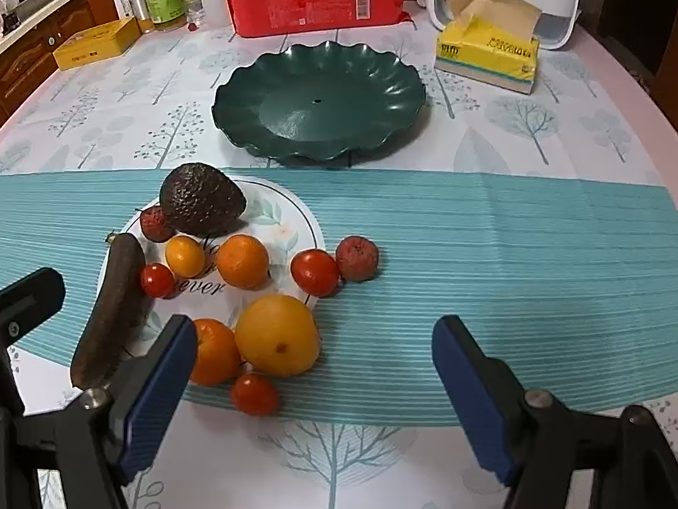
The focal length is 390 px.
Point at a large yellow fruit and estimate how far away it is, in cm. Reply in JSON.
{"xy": [276, 330], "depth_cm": 21.9}
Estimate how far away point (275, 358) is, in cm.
21.8
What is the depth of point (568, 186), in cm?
32.4
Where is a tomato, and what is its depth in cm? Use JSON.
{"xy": [314, 271], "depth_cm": 26.6}
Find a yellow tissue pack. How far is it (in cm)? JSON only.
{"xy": [489, 44], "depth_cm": 41.3}
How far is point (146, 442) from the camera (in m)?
0.07
